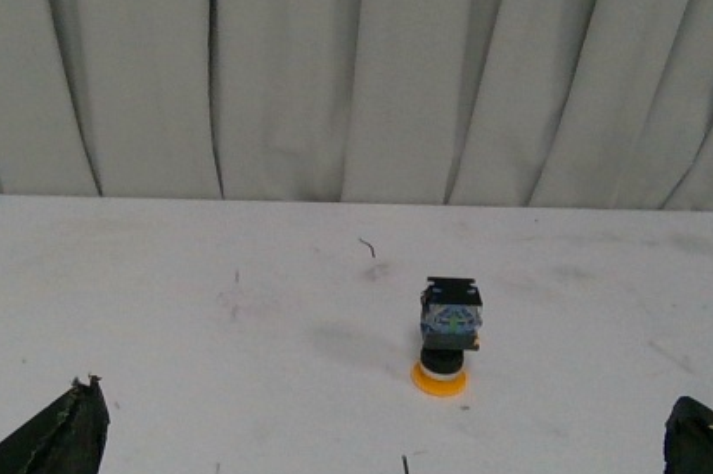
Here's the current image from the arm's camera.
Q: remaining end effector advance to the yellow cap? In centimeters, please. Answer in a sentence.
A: The yellow cap lies ahead of the gripper tips, along the gripper axis, by 28.0 centimeters.
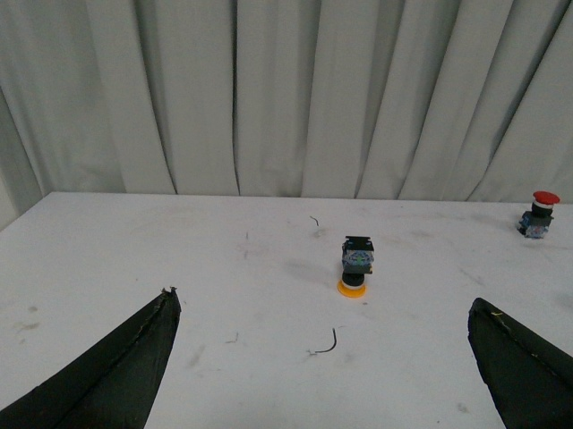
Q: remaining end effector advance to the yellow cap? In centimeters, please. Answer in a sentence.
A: The yellow cap lies ahead of the gripper tips, along the gripper axis, by 28.0 centimeters.
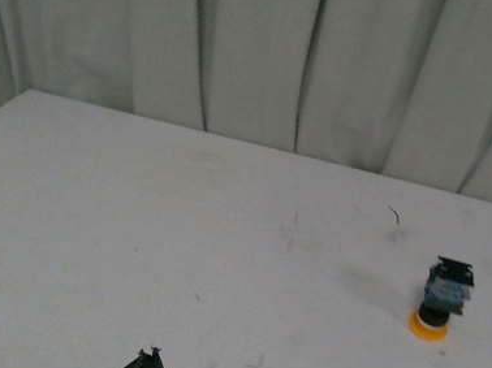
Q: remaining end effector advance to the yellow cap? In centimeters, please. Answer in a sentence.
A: The yellow cap lies ahead of the gripper tips, along the gripper axis, by 30.4 centimeters.
